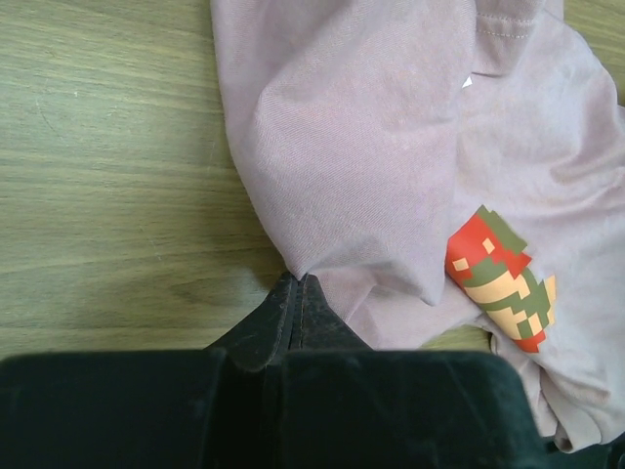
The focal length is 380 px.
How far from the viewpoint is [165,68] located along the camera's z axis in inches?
6.22

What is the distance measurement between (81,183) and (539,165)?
247 millimetres

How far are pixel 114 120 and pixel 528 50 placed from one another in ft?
0.723

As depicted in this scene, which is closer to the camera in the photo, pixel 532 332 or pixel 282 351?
pixel 282 351

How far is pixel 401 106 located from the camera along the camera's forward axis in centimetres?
16.1

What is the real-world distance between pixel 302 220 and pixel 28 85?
114 mm

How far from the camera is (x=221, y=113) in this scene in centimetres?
16.9

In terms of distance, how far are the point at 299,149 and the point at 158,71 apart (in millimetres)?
72

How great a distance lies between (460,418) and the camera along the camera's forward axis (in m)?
0.031

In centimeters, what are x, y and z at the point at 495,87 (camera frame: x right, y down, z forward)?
(10.0, -8.5, 21.0)

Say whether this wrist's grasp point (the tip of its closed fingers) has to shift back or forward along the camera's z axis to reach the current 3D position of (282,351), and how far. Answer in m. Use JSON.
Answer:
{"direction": "back", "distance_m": 0.072}

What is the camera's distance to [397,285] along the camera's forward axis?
0.174 metres

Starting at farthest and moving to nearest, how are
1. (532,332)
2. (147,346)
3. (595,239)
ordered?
(595,239) > (532,332) > (147,346)

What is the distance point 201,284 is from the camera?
0.177 metres

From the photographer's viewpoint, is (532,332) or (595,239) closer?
(532,332)

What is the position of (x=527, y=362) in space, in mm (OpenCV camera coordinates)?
(147, 84, 261)

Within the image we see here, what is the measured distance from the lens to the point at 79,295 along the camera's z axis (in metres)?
0.158

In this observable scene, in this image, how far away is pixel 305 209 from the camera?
5.52 inches

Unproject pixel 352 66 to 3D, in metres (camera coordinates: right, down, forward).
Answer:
(0.015, -0.068, 0.150)

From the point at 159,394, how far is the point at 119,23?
166 millimetres

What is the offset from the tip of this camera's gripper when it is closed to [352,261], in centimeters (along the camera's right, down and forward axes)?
(2.1, -0.8, 0.7)

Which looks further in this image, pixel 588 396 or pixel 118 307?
pixel 588 396

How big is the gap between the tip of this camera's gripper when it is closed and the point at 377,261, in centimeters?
3.3

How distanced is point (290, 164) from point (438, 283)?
9.1cm

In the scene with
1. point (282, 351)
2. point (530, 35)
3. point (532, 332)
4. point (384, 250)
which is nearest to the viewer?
point (282, 351)

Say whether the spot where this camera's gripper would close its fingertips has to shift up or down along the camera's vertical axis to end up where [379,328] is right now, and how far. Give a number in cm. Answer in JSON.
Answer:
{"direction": "down", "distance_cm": 3.0}

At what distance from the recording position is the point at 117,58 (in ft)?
0.495
